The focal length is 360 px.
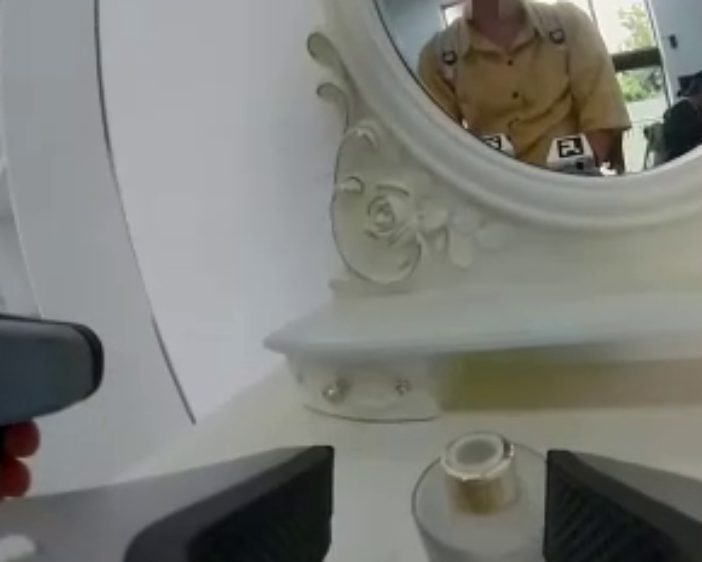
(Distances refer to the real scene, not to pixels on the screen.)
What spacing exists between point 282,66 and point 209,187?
0.244 metres

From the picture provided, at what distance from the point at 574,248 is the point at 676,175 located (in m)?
0.114

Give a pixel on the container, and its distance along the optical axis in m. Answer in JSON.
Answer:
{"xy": [482, 534], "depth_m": 0.128}

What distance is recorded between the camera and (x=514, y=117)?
0.306 m

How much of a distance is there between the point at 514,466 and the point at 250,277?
1.706 feet

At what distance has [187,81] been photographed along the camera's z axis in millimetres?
562

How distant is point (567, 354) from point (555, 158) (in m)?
0.197

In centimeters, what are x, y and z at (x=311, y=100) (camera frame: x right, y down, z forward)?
(-5.4, -21.6, 42.1)

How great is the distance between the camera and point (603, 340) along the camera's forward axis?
21.2 centimetres

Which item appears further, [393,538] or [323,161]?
[323,161]

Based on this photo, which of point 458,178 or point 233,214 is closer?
point 458,178

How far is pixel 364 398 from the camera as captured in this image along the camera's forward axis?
33.7cm

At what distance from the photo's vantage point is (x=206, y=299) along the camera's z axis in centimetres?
70.0

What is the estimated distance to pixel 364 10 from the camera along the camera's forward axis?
0.338m

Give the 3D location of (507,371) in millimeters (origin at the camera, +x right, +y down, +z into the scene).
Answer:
(161, 97, 352)

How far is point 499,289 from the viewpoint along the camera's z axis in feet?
1.139

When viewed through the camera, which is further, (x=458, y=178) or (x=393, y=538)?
(x=458, y=178)

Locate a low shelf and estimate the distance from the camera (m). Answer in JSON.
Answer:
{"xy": [625, 313], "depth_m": 0.219}

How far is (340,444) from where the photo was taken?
33.0 cm
